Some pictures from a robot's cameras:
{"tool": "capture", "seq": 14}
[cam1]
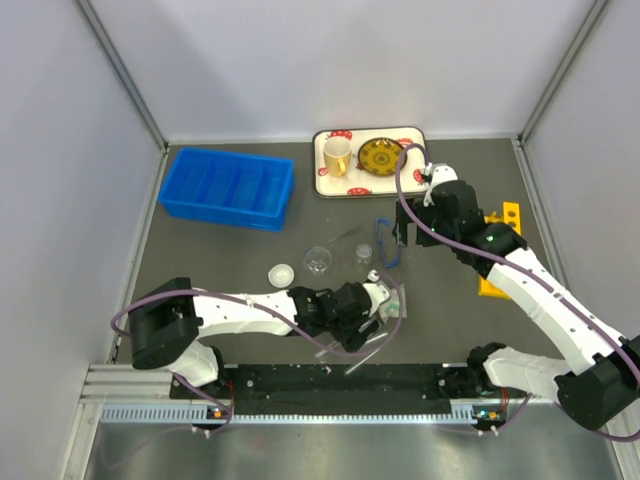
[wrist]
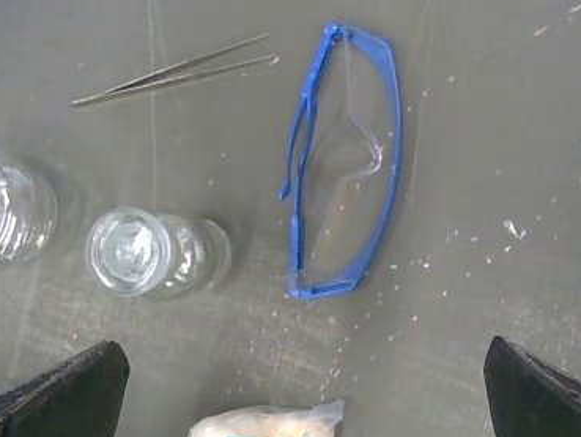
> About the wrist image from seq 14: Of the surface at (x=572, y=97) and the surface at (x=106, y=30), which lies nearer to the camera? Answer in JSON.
{"answer": "surface at (x=572, y=97)"}
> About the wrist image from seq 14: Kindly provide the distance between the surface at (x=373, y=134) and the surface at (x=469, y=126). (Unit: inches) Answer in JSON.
{"answer_in": 2.0}
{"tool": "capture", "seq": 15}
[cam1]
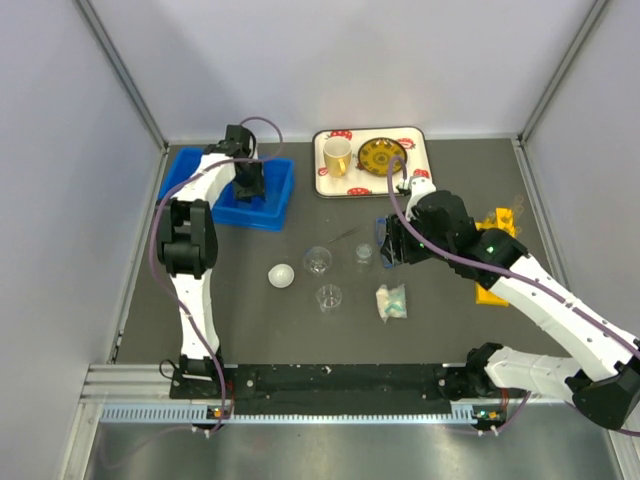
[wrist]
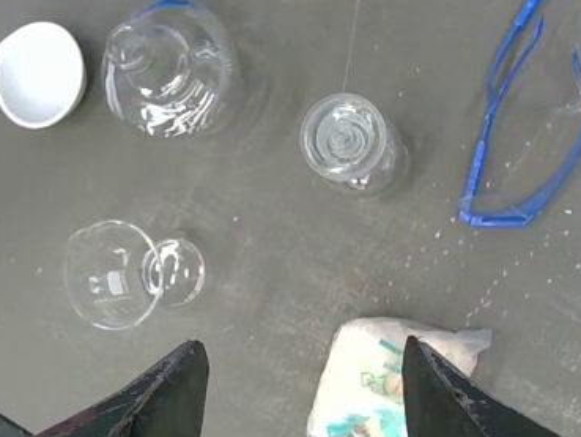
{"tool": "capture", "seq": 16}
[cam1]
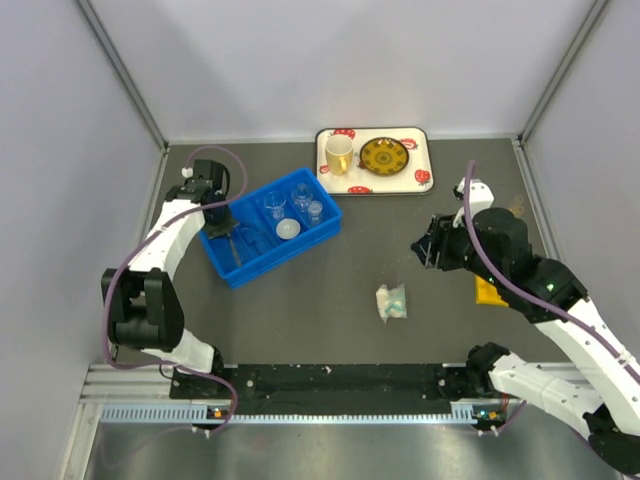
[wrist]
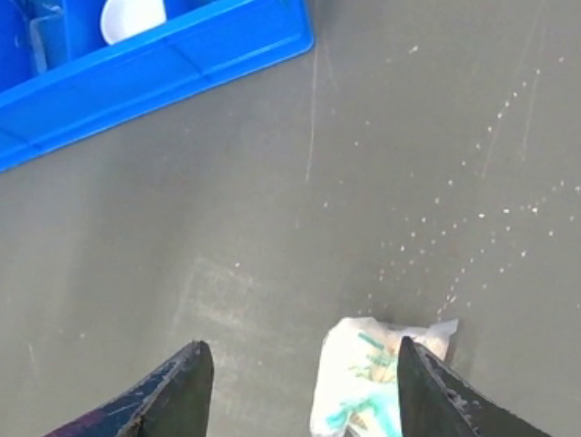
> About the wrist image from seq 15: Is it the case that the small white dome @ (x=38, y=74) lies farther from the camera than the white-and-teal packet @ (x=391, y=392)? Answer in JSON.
{"answer": true}
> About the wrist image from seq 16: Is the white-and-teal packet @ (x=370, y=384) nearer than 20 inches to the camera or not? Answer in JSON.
{"answer": true}
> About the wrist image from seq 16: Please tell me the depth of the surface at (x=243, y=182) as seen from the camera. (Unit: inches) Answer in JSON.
{"answer_in": 18.4}
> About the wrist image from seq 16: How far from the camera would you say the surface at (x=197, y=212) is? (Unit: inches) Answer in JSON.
{"answer_in": 18.7}
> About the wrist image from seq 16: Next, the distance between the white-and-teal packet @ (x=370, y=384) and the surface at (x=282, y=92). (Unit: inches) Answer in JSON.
{"answer_in": 9.0}
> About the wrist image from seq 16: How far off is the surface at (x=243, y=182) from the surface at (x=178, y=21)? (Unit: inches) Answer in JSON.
{"answer_in": 4.7}
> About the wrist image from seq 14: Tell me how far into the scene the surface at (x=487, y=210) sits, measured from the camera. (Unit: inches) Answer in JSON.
{"answer_in": 12.9}
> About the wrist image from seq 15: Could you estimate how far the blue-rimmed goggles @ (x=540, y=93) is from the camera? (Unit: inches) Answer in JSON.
{"answer_in": 13.3}
